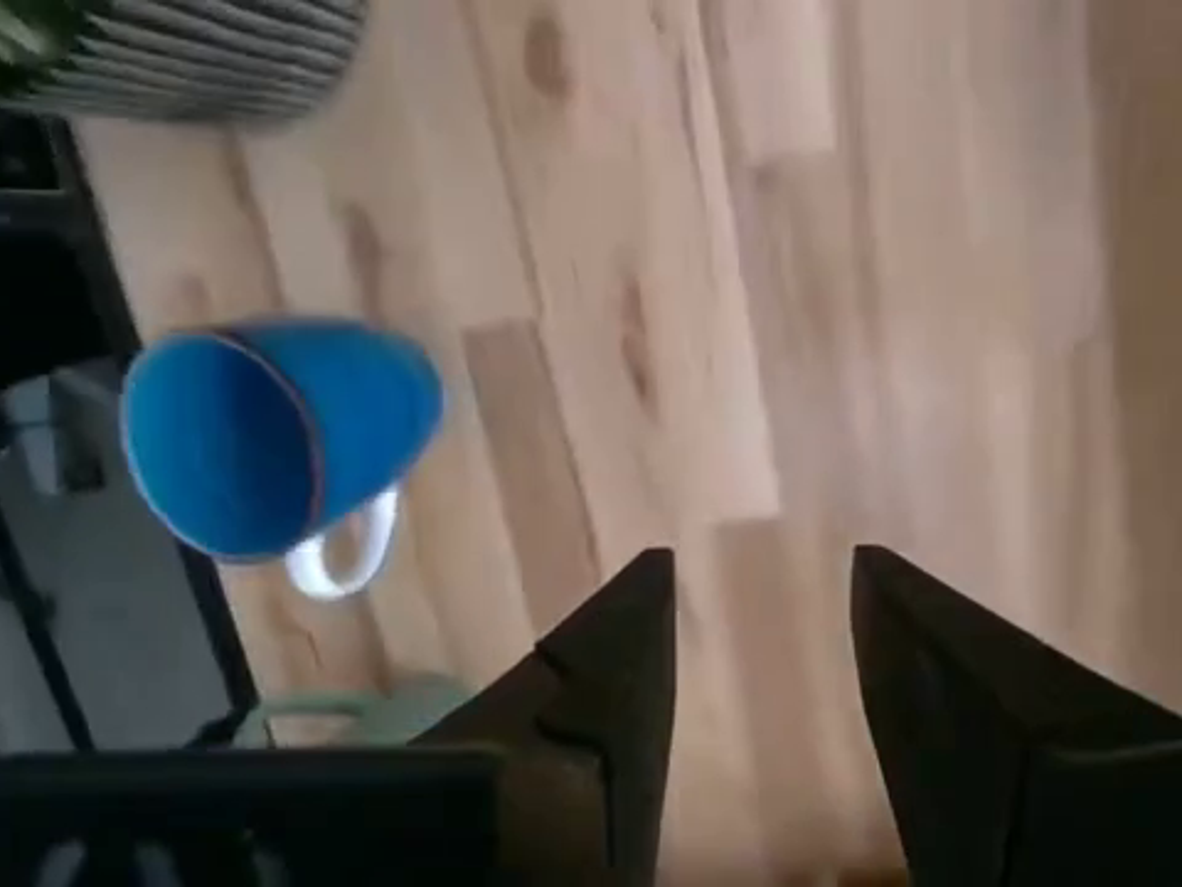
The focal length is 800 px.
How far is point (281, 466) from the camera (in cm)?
34.5
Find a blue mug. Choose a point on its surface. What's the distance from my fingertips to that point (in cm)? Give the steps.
Where the fingertips would meet: at (770, 583), depth ~ 10.9 cm
Blue mug: at (338, 407), depth ~ 28.8 cm
Ahead = object depth - fingertip depth = 28.8 - 10.9 = 17.9 cm
Right of the fingertips ~ -13.9 cm
Down from the fingertips ~ -3.3 cm
Straight-line distance = sqrt(ahead**2 + right**2 + down**2) = sqrt(17.9**2 + (-13.9)**2 + (-3.3)**2) = 22.9 cm
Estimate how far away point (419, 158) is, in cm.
34.6
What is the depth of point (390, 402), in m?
0.323
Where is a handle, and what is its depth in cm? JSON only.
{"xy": [326, 587], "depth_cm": 32.6}
